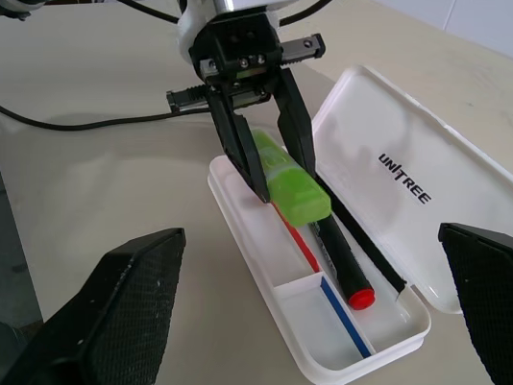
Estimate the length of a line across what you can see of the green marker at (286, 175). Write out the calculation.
Physical span ~ 2.5 cm
Opposite edges: (269, 192), (299, 165)
Span in pixels = sqrt((299 - 269)**2 + (192 - 165)**2) = 40 px
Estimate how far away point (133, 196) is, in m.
0.274
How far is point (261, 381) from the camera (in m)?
0.193
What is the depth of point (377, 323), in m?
0.224
